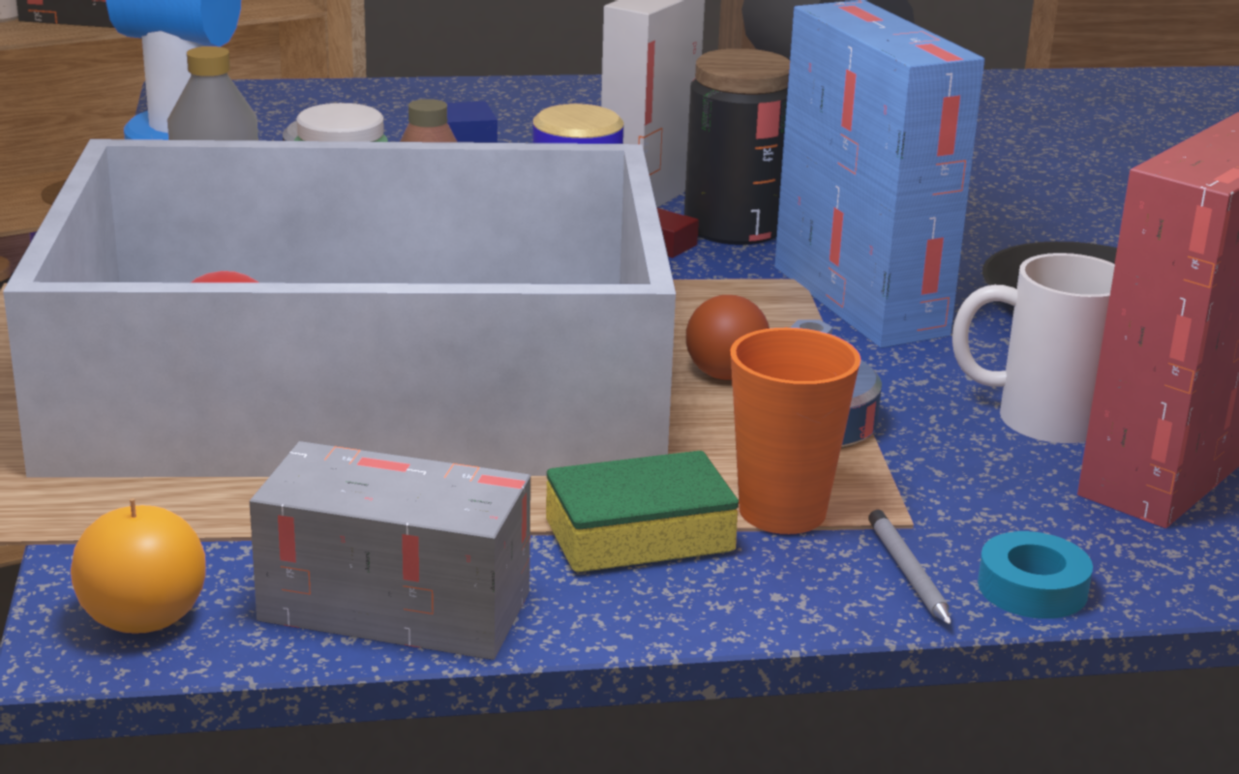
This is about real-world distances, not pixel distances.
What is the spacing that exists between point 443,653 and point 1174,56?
104.26 inches

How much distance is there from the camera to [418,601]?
0.952m

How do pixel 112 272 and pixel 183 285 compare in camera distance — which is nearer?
pixel 183 285

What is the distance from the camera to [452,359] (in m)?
1.088

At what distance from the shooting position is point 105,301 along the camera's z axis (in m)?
1.058

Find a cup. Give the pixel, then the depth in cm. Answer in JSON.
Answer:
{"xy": [790, 424], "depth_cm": 103.4}

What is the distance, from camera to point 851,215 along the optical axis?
4.322 ft

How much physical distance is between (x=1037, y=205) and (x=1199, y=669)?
1.031 m

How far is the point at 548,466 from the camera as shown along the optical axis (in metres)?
1.124

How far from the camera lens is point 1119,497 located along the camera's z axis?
1.112 metres

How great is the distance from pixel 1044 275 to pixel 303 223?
0.507 meters

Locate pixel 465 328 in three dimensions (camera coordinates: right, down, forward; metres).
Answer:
(-0.089, -0.034, 1.080)

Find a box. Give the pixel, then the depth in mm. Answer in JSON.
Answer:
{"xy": [877, 168], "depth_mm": 1276}

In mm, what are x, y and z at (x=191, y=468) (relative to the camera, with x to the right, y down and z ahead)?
(-254, 49, 1109)

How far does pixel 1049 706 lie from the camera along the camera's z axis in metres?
2.300

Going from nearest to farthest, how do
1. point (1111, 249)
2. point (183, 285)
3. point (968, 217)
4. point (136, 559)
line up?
point (136, 559), point (183, 285), point (1111, 249), point (968, 217)

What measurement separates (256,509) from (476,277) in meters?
0.416

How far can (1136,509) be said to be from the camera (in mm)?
1107

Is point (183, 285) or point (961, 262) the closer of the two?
point (183, 285)
